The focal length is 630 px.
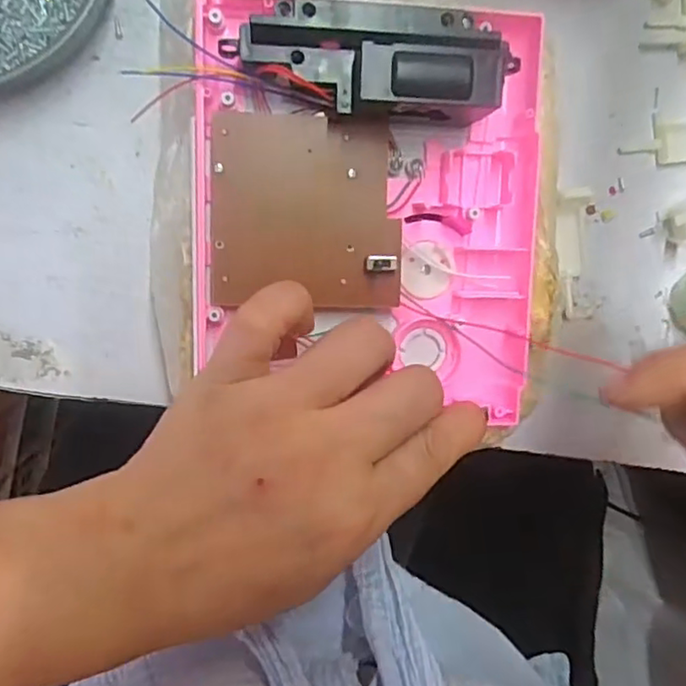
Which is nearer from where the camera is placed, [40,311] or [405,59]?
[405,59]

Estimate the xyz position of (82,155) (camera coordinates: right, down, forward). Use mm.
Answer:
(-113, -82, 275)

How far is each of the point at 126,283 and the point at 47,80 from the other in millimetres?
91

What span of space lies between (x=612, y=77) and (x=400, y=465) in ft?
0.701

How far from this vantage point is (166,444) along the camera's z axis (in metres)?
0.213

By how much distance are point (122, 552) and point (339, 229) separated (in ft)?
0.456

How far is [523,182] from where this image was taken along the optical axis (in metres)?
0.259

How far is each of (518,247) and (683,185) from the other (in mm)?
106

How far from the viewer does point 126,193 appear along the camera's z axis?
0.279 metres

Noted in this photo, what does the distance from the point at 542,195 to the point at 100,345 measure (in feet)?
0.661

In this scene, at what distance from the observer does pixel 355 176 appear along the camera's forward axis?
0.808 feet

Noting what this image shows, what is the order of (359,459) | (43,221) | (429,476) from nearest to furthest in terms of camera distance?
1. (359,459)
2. (429,476)
3. (43,221)

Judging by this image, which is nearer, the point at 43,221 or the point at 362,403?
the point at 362,403

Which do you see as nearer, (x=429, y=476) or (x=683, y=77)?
(x=429, y=476)

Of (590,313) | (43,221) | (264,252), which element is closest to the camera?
(264,252)

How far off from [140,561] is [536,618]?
320 millimetres

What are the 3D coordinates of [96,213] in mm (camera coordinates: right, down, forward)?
(-108, -57, 278)

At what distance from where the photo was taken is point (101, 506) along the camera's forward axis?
207 mm

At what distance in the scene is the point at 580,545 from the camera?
433 millimetres

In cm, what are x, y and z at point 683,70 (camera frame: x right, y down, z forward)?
(16.1, -12.9, 29.9)

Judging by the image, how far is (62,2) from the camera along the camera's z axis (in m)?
0.255

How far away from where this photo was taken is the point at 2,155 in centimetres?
27.2

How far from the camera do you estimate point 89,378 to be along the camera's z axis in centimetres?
28.4
